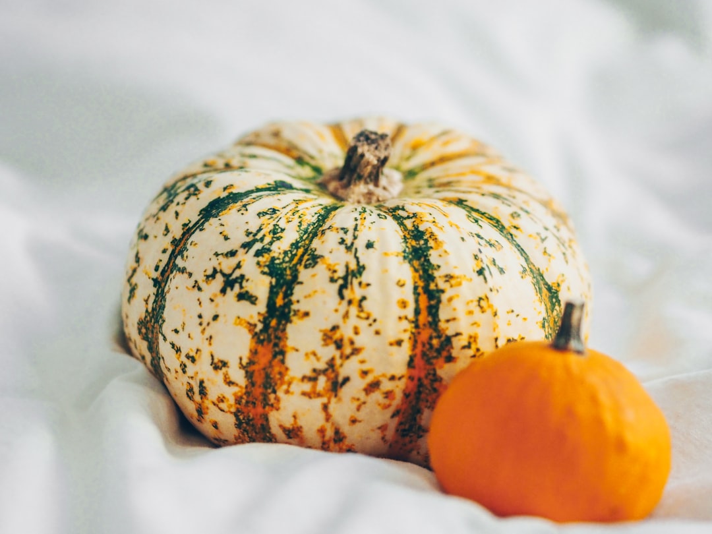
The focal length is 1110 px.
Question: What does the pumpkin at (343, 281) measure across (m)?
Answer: That'd be about 0.151m.

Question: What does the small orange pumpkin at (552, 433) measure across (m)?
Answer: That'd be about 0.068m.

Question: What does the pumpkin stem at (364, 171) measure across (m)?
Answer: That'd be about 0.023m.

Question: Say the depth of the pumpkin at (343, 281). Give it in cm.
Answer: The pumpkin at (343, 281) sits about 35.4cm away.

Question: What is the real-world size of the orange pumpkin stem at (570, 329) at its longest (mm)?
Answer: Best guess, 15mm.

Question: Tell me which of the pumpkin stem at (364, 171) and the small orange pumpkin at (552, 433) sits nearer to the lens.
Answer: The small orange pumpkin, I think.

